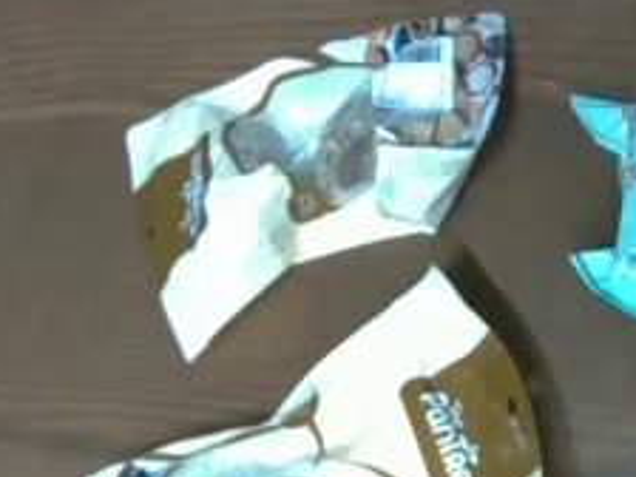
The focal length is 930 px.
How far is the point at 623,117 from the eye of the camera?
41.7 centimetres

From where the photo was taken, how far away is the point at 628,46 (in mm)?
472

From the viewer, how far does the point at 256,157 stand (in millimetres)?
502

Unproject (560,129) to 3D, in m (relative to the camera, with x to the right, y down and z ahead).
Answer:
(0.125, -0.057, 0.472)

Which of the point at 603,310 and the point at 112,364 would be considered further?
the point at 112,364

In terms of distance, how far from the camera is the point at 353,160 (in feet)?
1.571

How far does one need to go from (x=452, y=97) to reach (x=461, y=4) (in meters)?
0.079

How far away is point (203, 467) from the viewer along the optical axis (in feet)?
1.474

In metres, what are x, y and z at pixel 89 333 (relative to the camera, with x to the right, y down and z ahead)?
(-0.120, 0.054, 0.544)

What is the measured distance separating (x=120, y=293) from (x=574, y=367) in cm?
25.7

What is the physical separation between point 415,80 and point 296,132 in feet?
0.234

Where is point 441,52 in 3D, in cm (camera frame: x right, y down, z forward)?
(6.6, -9.6, 49.0)

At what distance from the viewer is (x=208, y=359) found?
508 mm

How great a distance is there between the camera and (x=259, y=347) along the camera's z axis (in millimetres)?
498

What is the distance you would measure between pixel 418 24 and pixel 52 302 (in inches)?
10.05

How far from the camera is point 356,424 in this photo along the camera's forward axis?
0.433 m

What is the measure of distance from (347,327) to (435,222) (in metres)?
0.070

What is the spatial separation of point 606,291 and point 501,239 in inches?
3.31

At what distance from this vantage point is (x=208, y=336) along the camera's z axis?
49.6 cm
